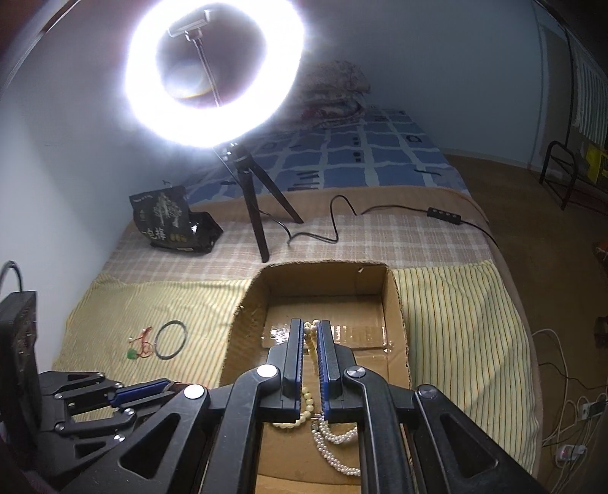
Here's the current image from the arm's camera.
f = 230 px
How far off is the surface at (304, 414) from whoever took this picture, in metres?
about 0.214 metres
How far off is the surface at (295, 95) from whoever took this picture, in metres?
about 0.834 metres
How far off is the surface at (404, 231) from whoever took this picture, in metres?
about 0.385 metres
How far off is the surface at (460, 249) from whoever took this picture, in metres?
about 0.333 metres
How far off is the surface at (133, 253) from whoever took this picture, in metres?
about 0.514 metres
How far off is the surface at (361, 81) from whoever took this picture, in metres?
about 0.745 metres
